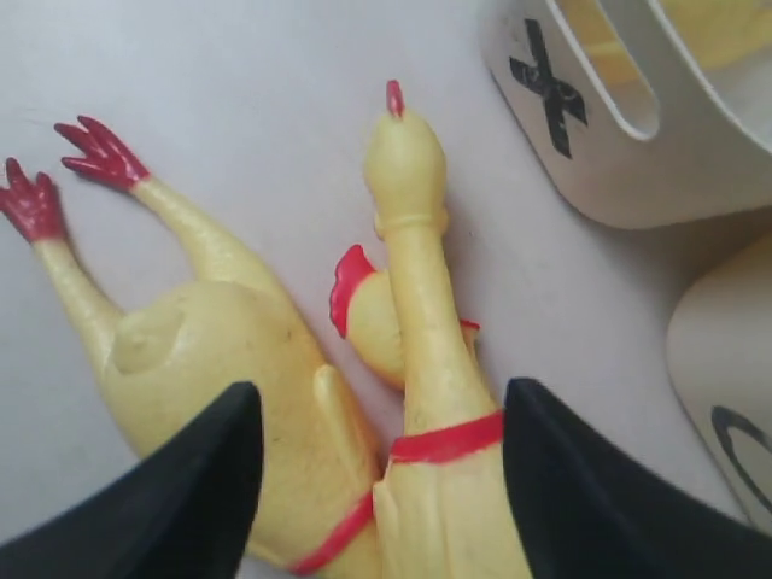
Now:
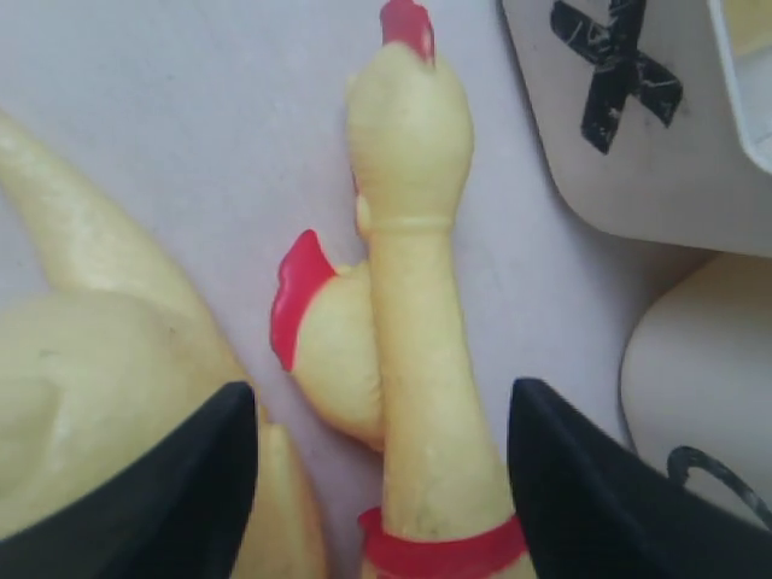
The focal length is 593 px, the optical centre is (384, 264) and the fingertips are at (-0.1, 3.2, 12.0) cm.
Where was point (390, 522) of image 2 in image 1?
[405, 429]
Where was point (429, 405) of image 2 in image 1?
[423, 342]
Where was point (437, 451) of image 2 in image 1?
[428, 372]
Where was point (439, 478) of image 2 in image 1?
[429, 389]
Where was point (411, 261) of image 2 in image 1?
[404, 246]
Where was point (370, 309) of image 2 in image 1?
[391, 288]
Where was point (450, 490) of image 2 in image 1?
[436, 397]
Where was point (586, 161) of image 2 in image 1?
[565, 168]
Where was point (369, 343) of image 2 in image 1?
[394, 313]
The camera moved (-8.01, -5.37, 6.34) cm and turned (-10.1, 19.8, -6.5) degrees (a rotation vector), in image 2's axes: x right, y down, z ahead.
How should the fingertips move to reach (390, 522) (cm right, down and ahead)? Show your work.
Same point in image 1: (405, 429)
Lens distortion: small
Corrected for the turn = (405, 429) rotated by (10.1, -19.8, 6.5) degrees = (183, 315)
Parallax in x = 183 - 390 = -207 px
Pixels from centre = 183 - 384 = -201 px
Depth = (focal length * move right - pixels from centre * move ahead) / parallax = (593 * (-8.01) - (-201) * 6.34) / (-207) = (-4749.93 - (-1274.34)) / (-207) = -3475.59 / (-207) = 16.8 cm
Right of the camera = (x - centre x) * depth / focal length = (390 - 384) * 16.8 / 593 = 0.2 cm
Down from the camera = (y - centre y) * depth / focal length = (522 - 264) * 16.8 / 593 = 7.3 cm
From the fingertips = (right, down, depth) - fingertips = (0.2, 7.3, 16.8) - (-0.1, 3.2, 12.0) = (0.3, 4.1, 4.8) cm
Between the fingers? no
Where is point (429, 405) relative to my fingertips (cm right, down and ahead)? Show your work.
Same point in image 1: (423, 342)
Lens distortion: small
Corrected for the turn = (423, 342) rotated by (10.1, -19.8, 6.5) degrees = (211, 229)
Parallax in x = 211 - 429 = -218 px
Pixels from centre = 211 - 384 = -173 px
Depth = (focal length * move right - pixels from centre * move ahead) / parallax = (593 * (-8.01) - (-173) * 6.34) / (-218) = (-4749.93 - (-1096.82)) / (-218) = -3653.11 / (-218) = 16.8 cm
Right of the camera = (x - centre x) * depth / focal length = (429 - 384) * 16.8 / 593 = 1.3 cm
Down from the camera = (y - centre y) * depth / focal length = (405 - 264) * 16.8 / 593 = 4.0 cm
From the fingertips = (right, down, depth) - fingertips = (1.3, 4.0, 16.8) - (-0.1, 3.2, 12.0) = (1.4, 0.8, 4.8) cm
Between the fingers? no
